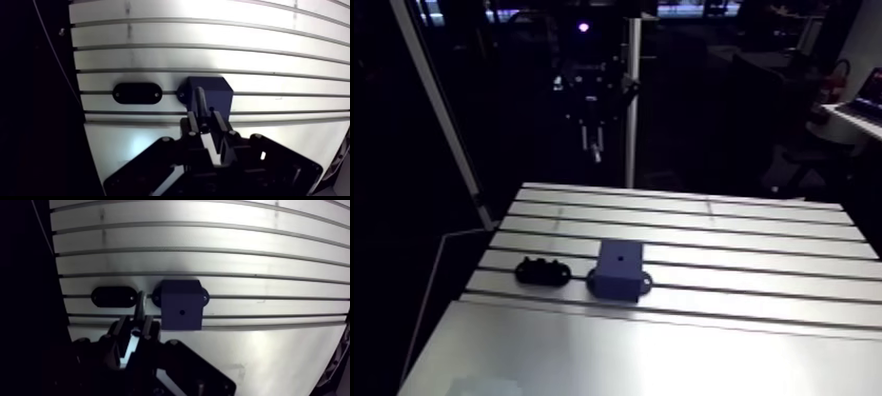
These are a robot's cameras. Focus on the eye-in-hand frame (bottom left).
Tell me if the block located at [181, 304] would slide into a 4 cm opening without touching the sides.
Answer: No.
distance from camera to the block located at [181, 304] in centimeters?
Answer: Somewhere near 34.8 cm.
